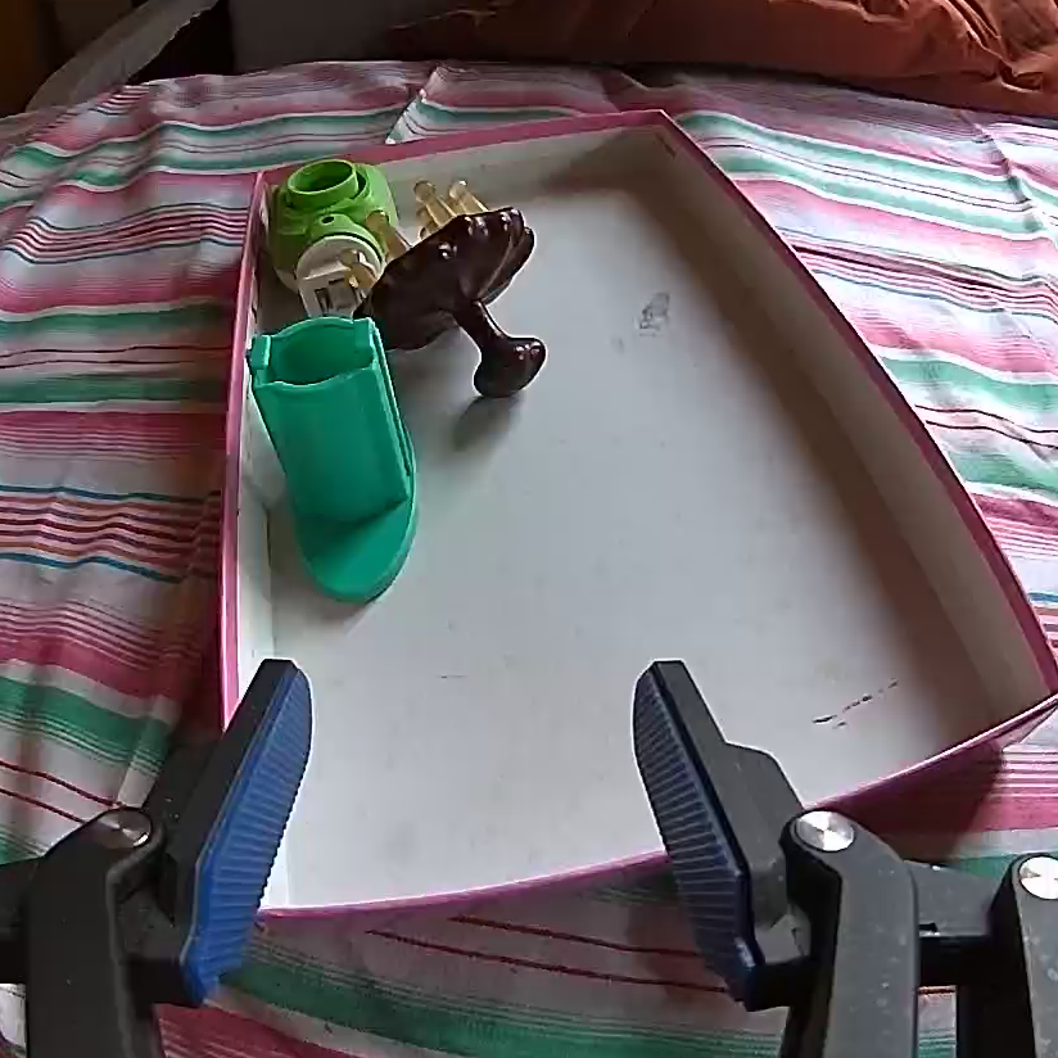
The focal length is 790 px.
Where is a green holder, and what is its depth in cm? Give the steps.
Location: (320, 376)
Endpoints: (304, 320), (379, 592)
Span in the image = √((379 − 304)² + (592 − 320)²) = 282 px
Physical span ≈ 7.4 cm
Depth = focal length × physical span / span in the image = 790 × 7.4 / 282 = 20.7 cm
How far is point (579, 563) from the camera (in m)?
0.211
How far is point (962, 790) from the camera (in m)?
0.154
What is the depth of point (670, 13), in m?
0.391
